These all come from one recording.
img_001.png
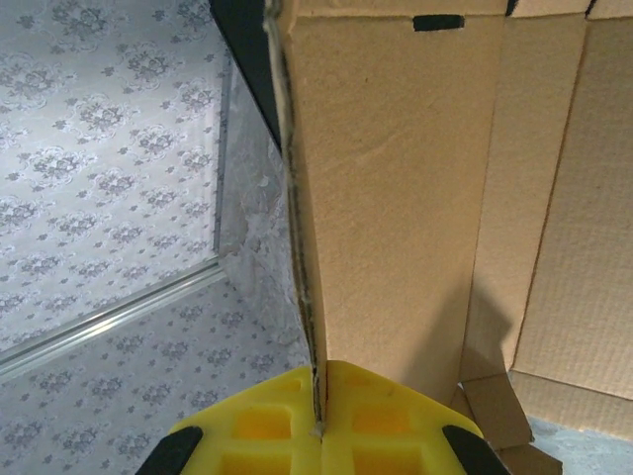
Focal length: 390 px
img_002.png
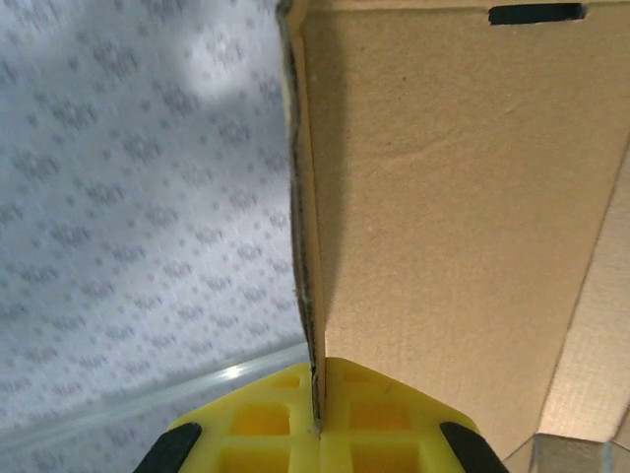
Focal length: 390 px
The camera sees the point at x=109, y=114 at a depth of 19.3 in.
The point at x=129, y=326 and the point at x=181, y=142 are 15.0 in apart.
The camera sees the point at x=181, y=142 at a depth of 21.5 in.
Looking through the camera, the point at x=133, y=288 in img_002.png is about 26.2 in away.
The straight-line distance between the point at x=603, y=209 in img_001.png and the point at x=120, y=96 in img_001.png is 20.0 in.
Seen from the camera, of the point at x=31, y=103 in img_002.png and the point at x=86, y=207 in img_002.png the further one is the point at x=86, y=207 in img_002.png.
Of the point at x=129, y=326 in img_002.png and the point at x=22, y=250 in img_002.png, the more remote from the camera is the point at x=129, y=326 in img_002.png.
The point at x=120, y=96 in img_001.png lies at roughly 18.7 in from the camera.
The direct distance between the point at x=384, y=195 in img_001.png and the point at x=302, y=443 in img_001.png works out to 3.6 in.
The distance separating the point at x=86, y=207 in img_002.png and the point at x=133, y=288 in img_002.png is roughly 6.9 in.
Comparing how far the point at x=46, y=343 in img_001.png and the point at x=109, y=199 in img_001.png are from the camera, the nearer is the point at x=109, y=199 in img_001.png.
